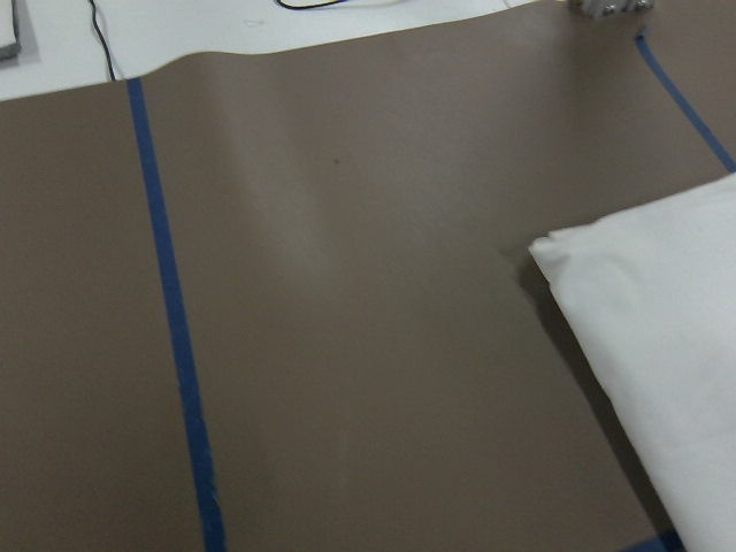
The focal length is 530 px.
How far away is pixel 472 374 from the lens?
11.93 inches

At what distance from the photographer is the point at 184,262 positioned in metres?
0.32

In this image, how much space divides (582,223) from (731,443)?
154mm

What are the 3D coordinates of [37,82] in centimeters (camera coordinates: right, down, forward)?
(-32.1, -19.1, 51.6)

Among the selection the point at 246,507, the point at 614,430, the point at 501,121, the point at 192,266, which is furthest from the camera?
the point at 501,121

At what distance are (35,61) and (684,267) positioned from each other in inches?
23.78

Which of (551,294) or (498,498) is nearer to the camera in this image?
(498,498)

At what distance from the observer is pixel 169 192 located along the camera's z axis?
345 mm

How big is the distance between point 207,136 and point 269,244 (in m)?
0.10

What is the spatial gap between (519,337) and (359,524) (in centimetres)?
13.8

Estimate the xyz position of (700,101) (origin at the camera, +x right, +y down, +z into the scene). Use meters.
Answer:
(0.262, -0.140, 0.419)

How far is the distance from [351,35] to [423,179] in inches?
11.83

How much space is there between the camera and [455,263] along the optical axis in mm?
336

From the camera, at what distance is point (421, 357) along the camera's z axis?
0.31m

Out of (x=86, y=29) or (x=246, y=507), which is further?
(x=86, y=29)

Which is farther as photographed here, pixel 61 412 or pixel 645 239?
pixel 645 239

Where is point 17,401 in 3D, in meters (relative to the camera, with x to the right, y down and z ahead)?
(-0.184, 0.064, 0.279)

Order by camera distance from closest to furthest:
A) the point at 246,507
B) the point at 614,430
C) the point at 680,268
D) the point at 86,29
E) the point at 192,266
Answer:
the point at 246,507
the point at 614,430
the point at 192,266
the point at 680,268
the point at 86,29

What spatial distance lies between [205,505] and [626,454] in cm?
22.1

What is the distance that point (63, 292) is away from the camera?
0.31m

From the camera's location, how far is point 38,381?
0.28 metres

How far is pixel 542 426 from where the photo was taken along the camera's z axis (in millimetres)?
292

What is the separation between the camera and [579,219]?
358 mm
